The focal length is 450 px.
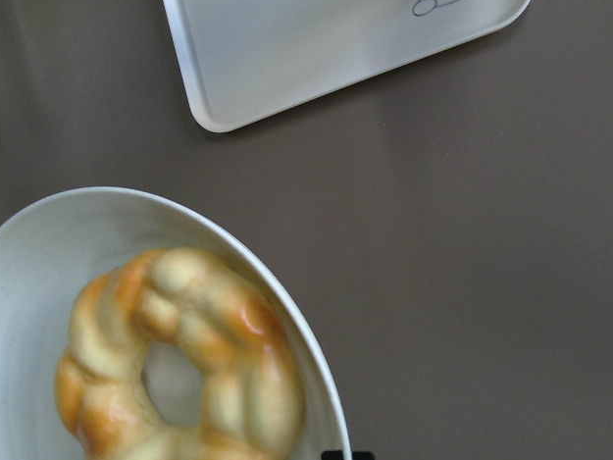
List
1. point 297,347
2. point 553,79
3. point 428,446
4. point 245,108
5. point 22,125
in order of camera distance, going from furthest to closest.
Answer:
point 22,125, point 245,108, point 428,446, point 553,79, point 297,347

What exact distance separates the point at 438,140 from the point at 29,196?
472 millimetres

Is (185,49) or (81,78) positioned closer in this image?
(185,49)

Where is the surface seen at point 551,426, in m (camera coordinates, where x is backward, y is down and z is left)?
(-0.355, 0.155, -0.193)

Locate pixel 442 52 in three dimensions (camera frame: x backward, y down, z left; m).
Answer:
(-0.365, -0.143, -0.110)

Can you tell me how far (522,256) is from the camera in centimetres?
35.4

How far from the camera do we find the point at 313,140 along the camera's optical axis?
0.41 meters

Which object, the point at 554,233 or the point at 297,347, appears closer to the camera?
the point at 297,347

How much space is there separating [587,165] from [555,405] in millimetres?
187

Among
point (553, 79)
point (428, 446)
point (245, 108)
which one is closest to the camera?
point (553, 79)

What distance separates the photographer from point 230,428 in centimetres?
16.2

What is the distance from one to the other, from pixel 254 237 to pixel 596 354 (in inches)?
11.79

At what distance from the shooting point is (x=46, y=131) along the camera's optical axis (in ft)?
1.72

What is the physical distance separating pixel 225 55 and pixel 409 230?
0.789 ft

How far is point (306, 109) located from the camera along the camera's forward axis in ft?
1.34

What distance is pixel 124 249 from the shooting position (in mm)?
200

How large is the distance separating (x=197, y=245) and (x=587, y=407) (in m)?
0.33

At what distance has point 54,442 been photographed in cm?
21.6

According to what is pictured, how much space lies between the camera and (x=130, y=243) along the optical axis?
7.78 inches

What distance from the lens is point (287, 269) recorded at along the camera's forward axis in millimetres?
428

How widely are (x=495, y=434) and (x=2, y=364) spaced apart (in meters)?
0.35

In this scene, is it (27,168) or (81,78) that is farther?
(27,168)

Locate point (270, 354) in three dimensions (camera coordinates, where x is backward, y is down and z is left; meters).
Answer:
(-0.161, 0.044, 0.013)
